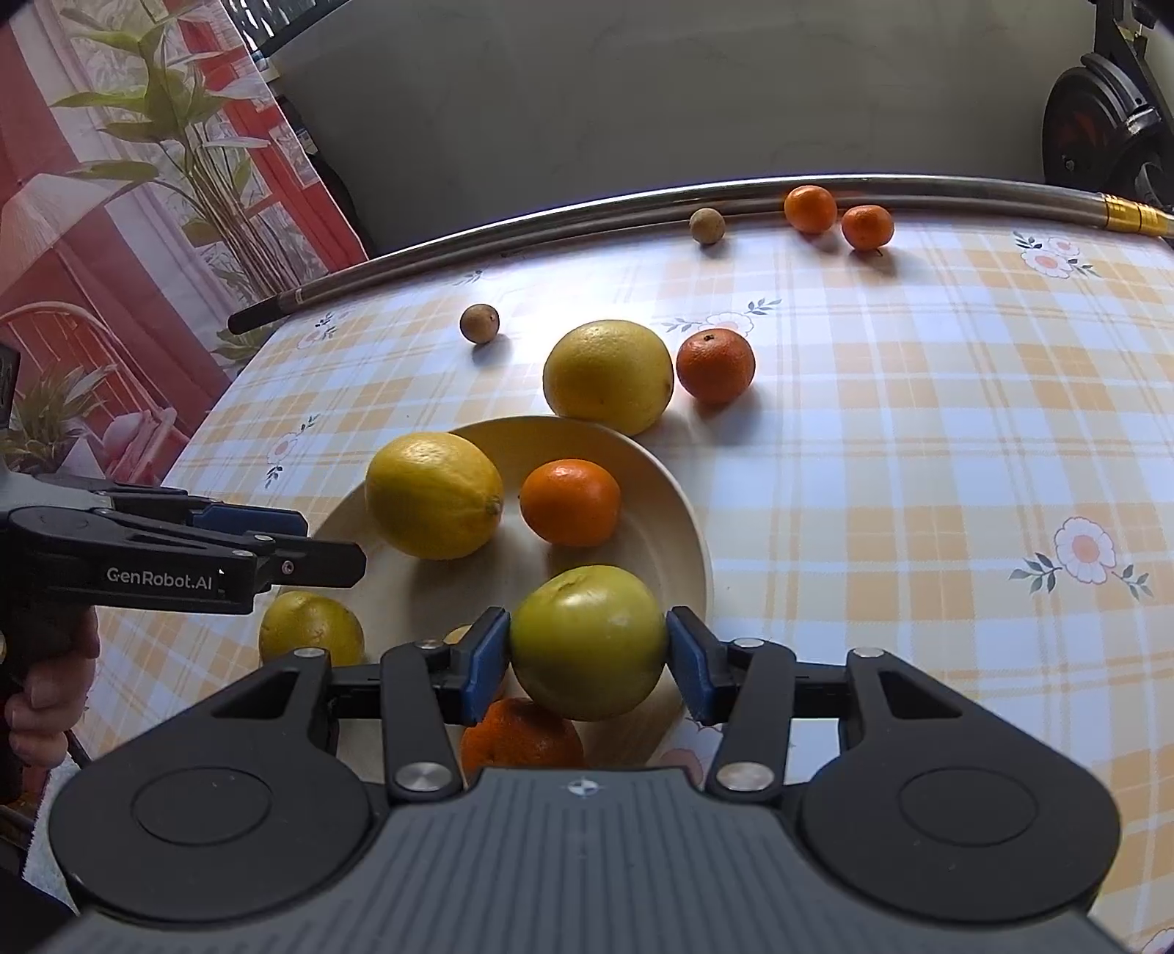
To be at the small brown fruit near (478, 323), must the lemon near (609, 372) go farther from the camera or closer to it?
farther
Which direction in the image, down or up, should the small brown fruit near (478, 323) be moved toward the green apple near (588, 637)?
down
Which way, up or down in the image, would the green apple near (588, 637) have to slide to end up at the lemon near (609, 372)?
up
In the robot's view, is the lemon near (609, 372) wider than 0.13 m?
no
